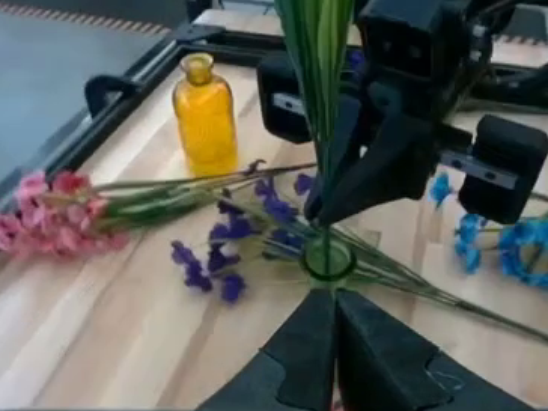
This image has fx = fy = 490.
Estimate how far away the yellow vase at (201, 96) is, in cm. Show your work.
True size ≈ 13.3 cm
Edges: (197, 53), (211, 176)
Size in pixels = √((211 − 197)² + (176 − 53)²) = 124 px
Distance from the camera = focal length × true size / size in pixels = 490 × 13.3 / 124 = 52.6 cm
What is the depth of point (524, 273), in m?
0.442
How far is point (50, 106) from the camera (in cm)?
225.3
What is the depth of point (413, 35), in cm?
26.0
